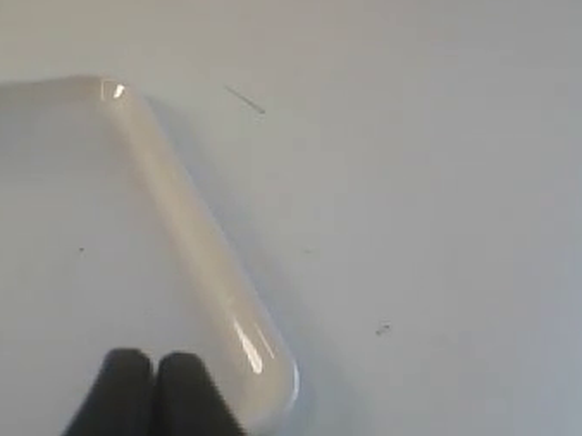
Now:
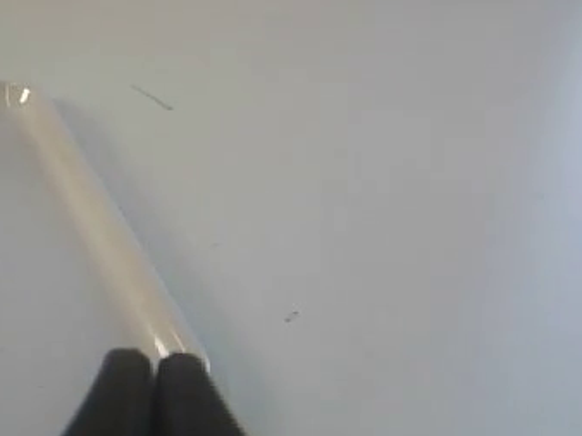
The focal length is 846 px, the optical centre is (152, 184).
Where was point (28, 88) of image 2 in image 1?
[122, 84]
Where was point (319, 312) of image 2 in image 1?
[411, 327]
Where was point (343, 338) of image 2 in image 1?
[436, 355]
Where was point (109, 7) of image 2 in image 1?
[203, 7]
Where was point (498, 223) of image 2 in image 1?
out of view
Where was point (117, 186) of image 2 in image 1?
[208, 186]
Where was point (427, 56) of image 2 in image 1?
[532, 70]
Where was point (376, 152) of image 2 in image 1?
[475, 166]
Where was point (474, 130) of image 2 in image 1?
[580, 149]
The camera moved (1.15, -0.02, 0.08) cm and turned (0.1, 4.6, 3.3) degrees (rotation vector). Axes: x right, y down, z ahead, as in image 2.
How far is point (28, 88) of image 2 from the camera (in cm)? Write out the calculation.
Match in image 1: (122, 84)
Lens distortion: small
With the camera's turn undone = (122, 84) rotated by (-0.1, -4.6, -3.3) degrees = (48, 89)
Disparity in x = 48 - 28 = 20 px
Pixels from centre = 48 - 152 = -104 px
Depth = (focal length * move right - pixels from centre * move ahead) / disparity = (846 * 1.15 - (-104) * 0.08) / 20 = (972.9 - (-8.32)) / 20 = 981.22 / 20 = 49.1 cm
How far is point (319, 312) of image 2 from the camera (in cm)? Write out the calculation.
Match in image 1: (411, 327)
Lens distortion: small
With the camera's turn undone = (411, 327) rotated by (-0.1, -4.6, -3.3) degrees = (346, 313)
Disparity in x = 346 - 319 = 27 px
Pixels from centre = 346 - 152 = 194 px
Depth = (focal length * move right - pixels from centre * move ahead) / disparity = (846 * 1.15 - 194 * 0.08) / 27 = (972.9 - 15.52) / 27 = 957.38 / 27 = 35.5 cm
